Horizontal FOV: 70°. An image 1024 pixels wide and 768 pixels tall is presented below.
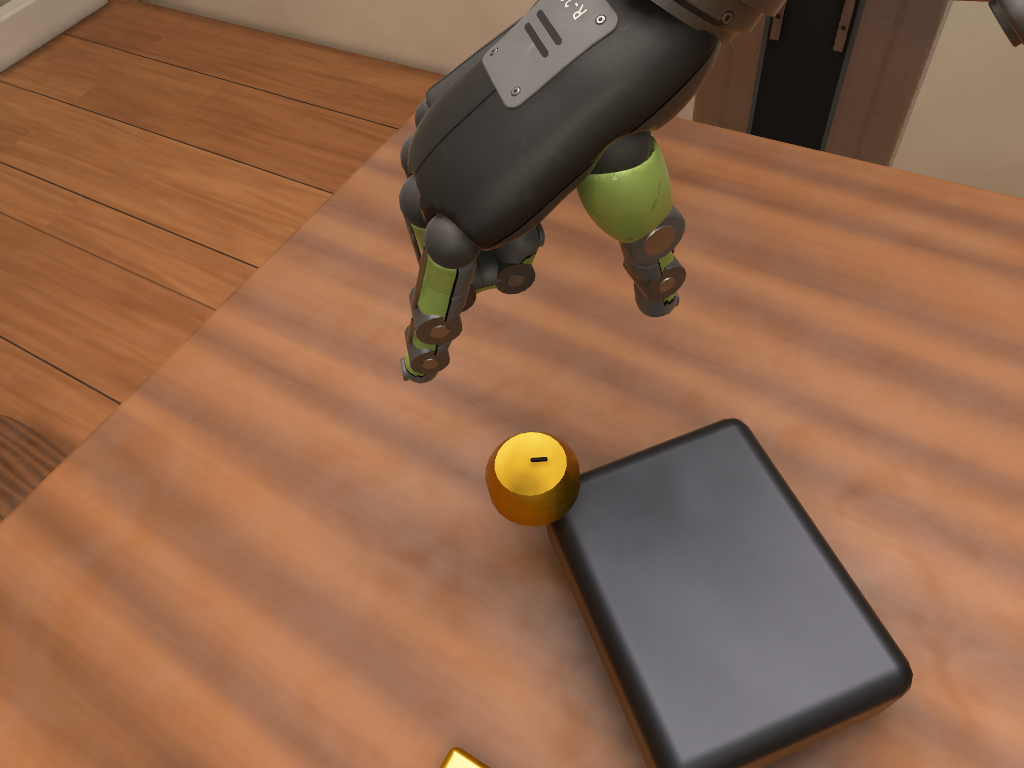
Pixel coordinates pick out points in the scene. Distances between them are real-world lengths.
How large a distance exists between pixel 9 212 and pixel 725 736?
2.234 m

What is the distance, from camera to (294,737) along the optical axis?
0.342 meters

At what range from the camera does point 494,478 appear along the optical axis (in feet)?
1.094

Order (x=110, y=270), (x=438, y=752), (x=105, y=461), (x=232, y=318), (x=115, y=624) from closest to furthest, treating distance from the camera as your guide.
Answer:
(x=438, y=752)
(x=115, y=624)
(x=105, y=461)
(x=232, y=318)
(x=110, y=270)

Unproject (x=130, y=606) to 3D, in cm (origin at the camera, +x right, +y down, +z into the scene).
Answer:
(-20.2, 11.8, 39.0)

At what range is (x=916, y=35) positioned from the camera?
2.573 ft

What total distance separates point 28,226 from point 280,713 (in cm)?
198.0

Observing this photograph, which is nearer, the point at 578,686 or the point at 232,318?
the point at 578,686

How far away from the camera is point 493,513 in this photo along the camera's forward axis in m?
0.398

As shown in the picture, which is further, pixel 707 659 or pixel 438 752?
pixel 438 752

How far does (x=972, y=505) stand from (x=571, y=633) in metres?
0.213

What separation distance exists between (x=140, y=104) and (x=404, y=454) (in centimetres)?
219.7

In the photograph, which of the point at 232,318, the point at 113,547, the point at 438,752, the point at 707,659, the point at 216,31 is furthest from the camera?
the point at 216,31

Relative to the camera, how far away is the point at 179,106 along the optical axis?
6.995 ft

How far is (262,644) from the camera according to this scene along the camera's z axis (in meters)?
0.370

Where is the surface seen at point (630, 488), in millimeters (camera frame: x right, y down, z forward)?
(55, 49, 342)

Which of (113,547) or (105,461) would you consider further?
(105,461)

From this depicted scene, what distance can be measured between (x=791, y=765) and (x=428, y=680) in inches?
6.48

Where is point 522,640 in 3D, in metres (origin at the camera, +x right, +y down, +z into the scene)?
(0.005, 0.125, 0.356)

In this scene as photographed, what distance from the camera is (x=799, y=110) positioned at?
0.915 metres

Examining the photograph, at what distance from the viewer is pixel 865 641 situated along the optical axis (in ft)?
0.957

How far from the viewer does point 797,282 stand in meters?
0.469

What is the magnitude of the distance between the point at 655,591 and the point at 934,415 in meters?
0.206
